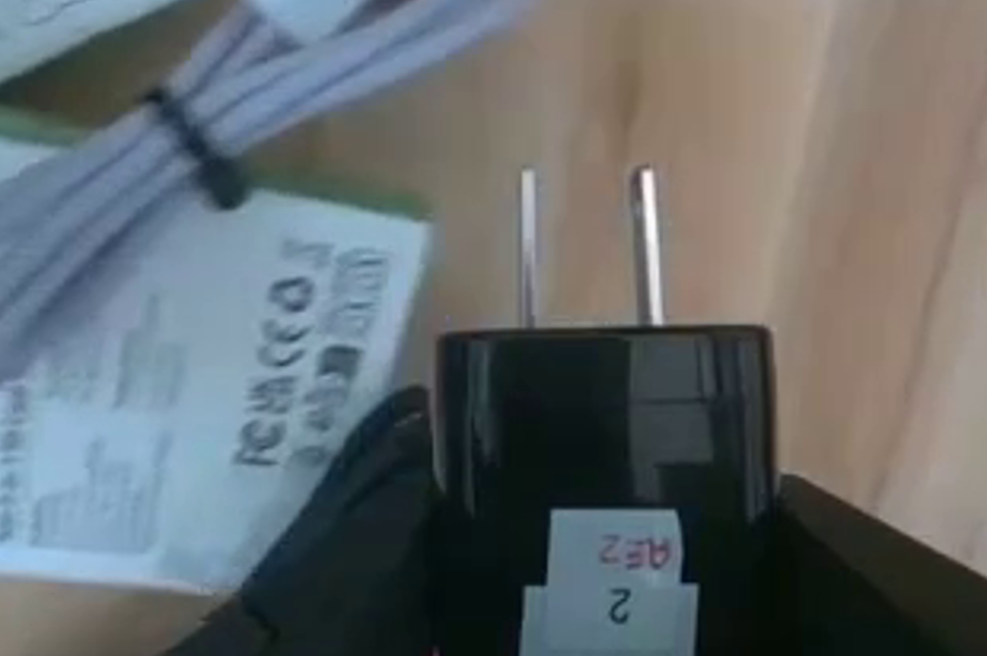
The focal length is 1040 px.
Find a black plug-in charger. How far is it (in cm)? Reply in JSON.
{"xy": [600, 488], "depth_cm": 9.4}
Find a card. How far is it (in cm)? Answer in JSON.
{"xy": [163, 393], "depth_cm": 17.0}
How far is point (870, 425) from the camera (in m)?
0.214
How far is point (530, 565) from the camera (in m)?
0.094
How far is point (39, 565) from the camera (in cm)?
18.3
